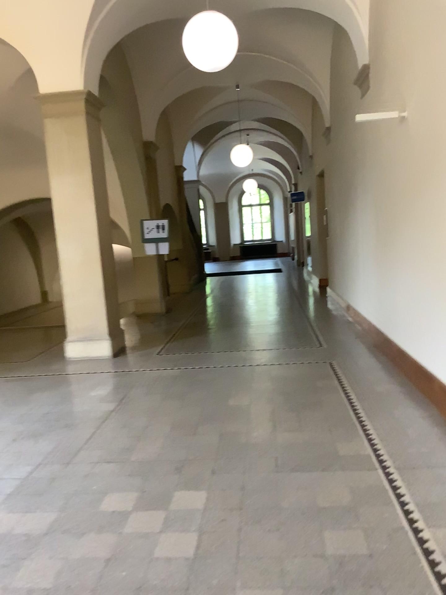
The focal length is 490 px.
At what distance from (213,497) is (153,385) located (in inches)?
87.6

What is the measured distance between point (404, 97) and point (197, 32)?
5.91 feet

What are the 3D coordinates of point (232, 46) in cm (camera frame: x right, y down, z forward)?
(9, -213, 430)

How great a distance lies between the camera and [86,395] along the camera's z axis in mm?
4723

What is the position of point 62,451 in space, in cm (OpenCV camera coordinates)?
(-114, 114, 353)

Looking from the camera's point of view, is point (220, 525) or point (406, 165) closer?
point (220, 525)

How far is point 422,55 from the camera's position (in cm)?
366

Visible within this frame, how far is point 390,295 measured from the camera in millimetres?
4773

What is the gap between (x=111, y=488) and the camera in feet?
9.75

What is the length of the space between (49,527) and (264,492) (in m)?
1.19

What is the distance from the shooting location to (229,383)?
4.92 metres

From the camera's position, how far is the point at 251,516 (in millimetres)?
2615

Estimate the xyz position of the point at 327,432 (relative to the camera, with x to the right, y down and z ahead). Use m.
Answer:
(0.78, 1.05, 3.67)

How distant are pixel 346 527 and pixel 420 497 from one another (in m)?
0.52

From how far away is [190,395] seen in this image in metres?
4.62

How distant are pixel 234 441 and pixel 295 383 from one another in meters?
1.43

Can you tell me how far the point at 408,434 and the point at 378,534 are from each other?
1250 mm

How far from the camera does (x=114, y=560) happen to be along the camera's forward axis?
2.30 m

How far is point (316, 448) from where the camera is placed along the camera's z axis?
3.41 m
